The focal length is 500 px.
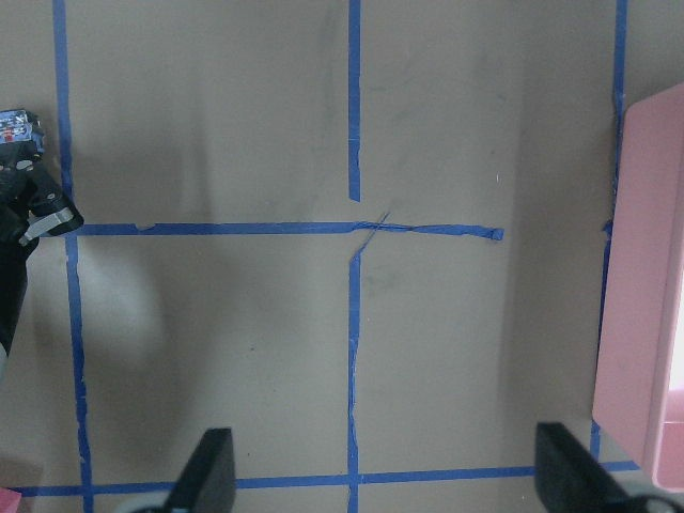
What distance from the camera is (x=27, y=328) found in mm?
428

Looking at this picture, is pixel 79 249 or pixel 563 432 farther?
pixel 79 249

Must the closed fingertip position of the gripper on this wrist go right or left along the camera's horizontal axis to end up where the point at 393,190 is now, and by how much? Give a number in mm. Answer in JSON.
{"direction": "right", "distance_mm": 32}

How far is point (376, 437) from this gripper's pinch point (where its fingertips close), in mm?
323

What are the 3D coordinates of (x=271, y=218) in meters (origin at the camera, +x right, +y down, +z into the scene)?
(-0.062, -0.034, 0.431)

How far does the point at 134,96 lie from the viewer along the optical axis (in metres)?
0.410

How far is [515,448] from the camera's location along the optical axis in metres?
0.474

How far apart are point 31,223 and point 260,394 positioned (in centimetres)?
23.1

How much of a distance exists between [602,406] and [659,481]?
0.083 meters

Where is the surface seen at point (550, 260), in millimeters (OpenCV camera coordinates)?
(190, 2, 453)

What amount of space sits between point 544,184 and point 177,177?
0.321 meters

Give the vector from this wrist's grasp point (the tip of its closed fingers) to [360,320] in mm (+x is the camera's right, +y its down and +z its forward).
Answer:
(3, -2, 288)

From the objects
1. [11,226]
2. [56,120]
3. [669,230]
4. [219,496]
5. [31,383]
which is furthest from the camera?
[31,383]

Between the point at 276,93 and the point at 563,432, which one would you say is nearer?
the point at 563,432

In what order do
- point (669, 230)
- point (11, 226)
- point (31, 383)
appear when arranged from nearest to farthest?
point (11, 226), point (669, 230), point (31, 383)

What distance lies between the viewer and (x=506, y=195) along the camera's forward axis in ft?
1.453

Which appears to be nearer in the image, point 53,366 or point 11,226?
point 11,226

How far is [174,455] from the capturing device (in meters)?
0.452

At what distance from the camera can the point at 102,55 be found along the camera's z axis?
0.405 metres

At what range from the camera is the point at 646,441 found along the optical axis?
388 mm

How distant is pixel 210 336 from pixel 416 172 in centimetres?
23.2

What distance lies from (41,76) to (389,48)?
288 millimetres

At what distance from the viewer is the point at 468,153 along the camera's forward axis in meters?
0.436

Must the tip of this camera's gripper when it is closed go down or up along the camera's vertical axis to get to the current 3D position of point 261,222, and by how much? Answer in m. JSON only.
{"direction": "up", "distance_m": 0.089}

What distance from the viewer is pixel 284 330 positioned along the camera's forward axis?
44.5 centimetres

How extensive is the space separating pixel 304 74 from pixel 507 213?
0.215 metres

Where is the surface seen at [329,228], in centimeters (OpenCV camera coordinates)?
(-1.2, -2.6, 43.6)
